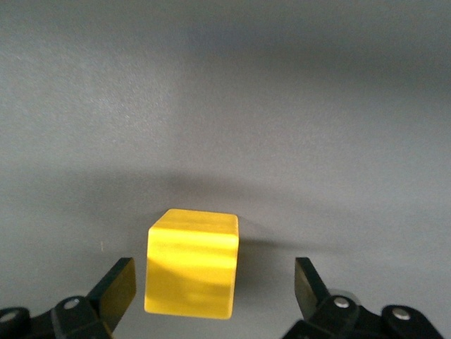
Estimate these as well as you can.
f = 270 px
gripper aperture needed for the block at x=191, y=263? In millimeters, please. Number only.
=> 48
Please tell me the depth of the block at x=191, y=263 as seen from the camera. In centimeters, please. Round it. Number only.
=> 15
